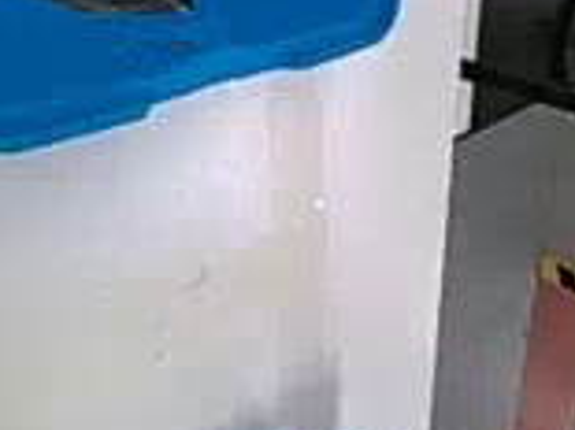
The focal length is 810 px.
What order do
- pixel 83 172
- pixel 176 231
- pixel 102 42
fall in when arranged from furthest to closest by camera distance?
pixel 176 231, pixel 83 172, pixel 102 42

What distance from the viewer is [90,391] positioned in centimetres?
47.7

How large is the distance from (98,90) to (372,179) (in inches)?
11.68

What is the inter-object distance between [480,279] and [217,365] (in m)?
2.10

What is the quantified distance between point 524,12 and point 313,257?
182.4cm

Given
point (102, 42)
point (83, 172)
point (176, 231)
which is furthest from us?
point (176, 231)

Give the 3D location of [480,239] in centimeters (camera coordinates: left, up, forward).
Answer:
(-59.4, -7.3, 243.3)

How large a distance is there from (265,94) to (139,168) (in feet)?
0.29

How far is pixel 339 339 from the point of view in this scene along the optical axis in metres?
0.64

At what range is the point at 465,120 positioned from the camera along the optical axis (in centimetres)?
214.2

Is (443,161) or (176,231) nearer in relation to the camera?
(176,231)

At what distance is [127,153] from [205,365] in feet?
0.53

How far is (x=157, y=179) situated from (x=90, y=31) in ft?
0.36

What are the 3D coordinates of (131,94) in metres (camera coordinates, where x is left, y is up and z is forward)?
(0.058, 0.047, 0.341)

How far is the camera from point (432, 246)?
0.70 m

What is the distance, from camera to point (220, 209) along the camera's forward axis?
50.2cm

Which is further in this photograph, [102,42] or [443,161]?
[443,161]

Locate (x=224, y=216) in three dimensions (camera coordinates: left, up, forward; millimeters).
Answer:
(35, -1, 505)

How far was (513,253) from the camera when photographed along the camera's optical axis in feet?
8.71

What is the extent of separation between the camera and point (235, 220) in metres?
0.51

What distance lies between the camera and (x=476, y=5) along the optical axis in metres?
2.00

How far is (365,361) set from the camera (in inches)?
26.64
